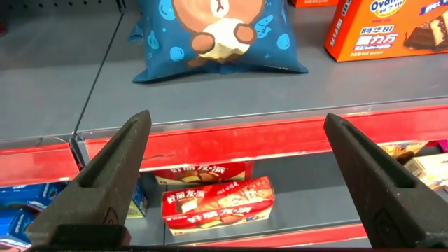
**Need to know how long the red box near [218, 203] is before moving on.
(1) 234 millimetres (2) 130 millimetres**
(1) 234 millimetres

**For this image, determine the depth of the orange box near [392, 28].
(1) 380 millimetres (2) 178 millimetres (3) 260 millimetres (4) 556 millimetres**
(3) 260 millimetres

